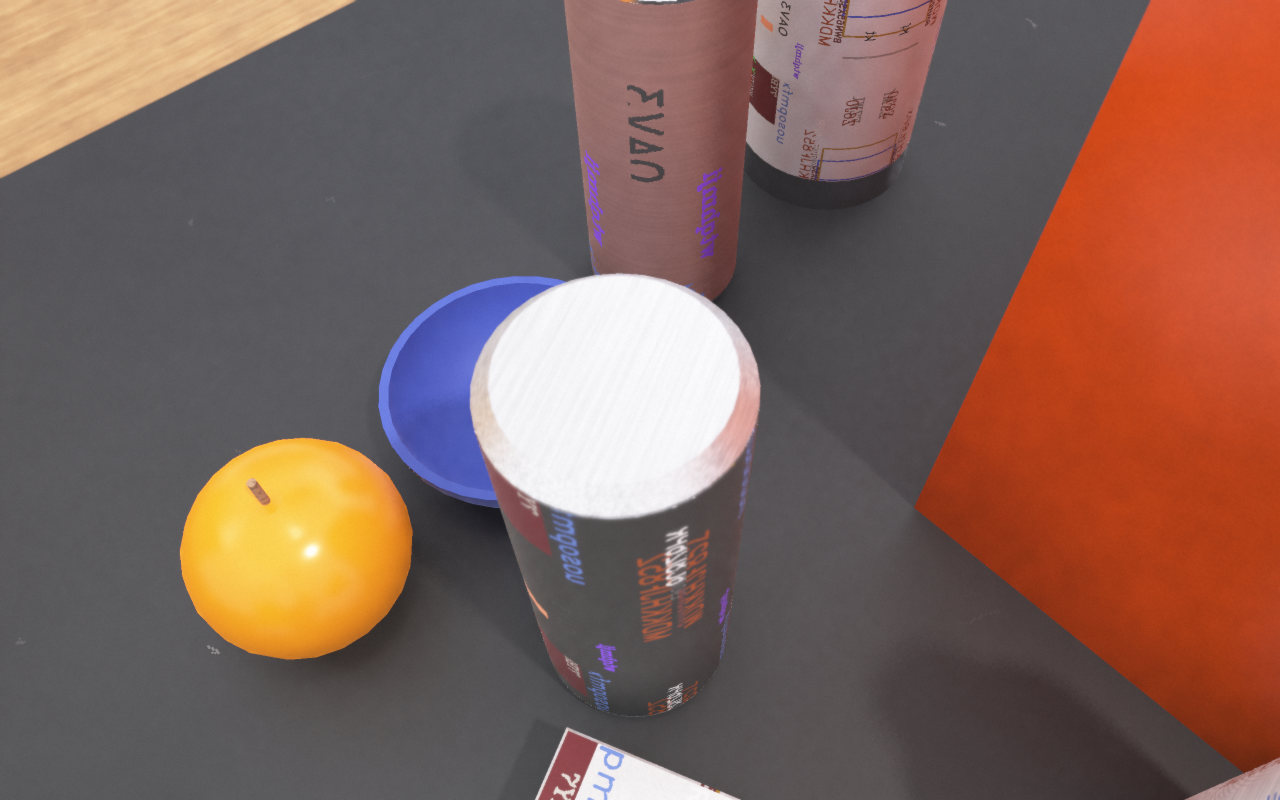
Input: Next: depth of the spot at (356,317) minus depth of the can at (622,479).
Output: approx. 19.1 cm
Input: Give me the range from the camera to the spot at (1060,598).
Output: approx. 27.6 cm
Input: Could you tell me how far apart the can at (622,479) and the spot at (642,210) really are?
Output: approx. 15.6 cm
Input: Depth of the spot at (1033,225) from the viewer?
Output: approx. 36.8 cm
